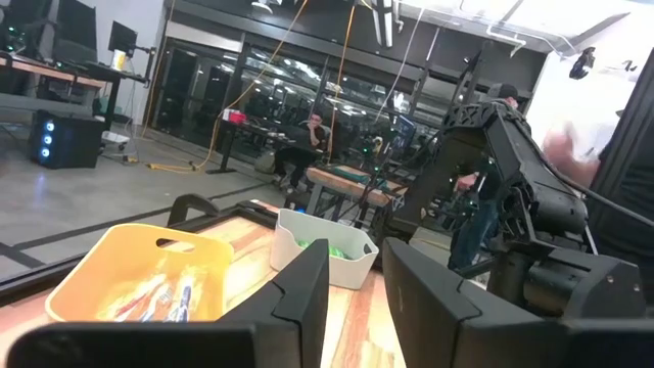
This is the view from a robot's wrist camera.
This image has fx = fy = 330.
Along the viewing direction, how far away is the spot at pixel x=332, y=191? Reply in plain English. In this image, the depth of the spot at pixel x=332, y=191 is roughly 2.16 m.
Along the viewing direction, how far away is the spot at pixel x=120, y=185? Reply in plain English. In this image, the depth of the spot at pixel x=120, y=185 is roughly 3.28 m.
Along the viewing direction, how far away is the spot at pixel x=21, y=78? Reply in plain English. In this image, the depth of the spot at pixel x=21, y=78 is roughly 3.33 m.
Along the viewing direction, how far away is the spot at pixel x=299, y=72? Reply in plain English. In this image, the depth of the spot at pixel x=299, y=72 is roughly 4.37 m.
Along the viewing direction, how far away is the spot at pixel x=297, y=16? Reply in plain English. In this image, the depth of the spot at pixel x=297, y=16 is roughly 4.29 m.
